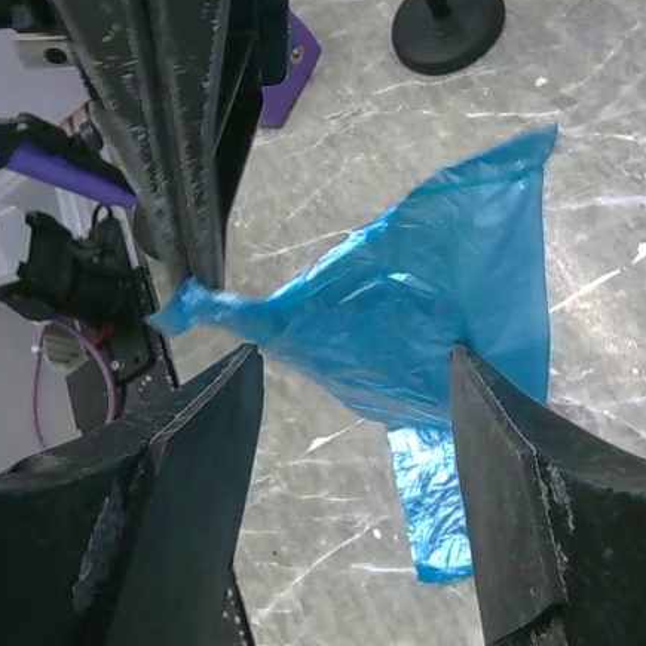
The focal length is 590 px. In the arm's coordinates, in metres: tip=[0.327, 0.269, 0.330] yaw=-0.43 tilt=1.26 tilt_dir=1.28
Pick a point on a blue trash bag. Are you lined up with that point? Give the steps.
Blue trash bag: pixel (444, 271)
Spot straight below the gripper: (380, 372)
Offset right in the picture ≈ 0.024 m
Offset up in the picture ≈ 0.023 m
Picture right, in the arm's axes = (cos(yaw), sin(yaw)) = (cos(-0.43), sin(-0.43)) = (0.909, -0.417)
Picture up, in the arm's axes = (-sin(yaw), cos(yaw)) = (0.417, 0.909)
Move = offset right · picture right + offset up · picture up = 0.024 · (0.909, -0.417) + 0.023 · (0.417, 0.909) = (0.031, 0.011) m
Target = tip + move = (0.327, 0.269) + (0.031, 0.011) = (0.358, 0.280) m
Length of the move = √(0.031² + 0.011²) = 0.033 m
Lined up (within 0.02 m)? 0.033 ≥ 0.02, so no
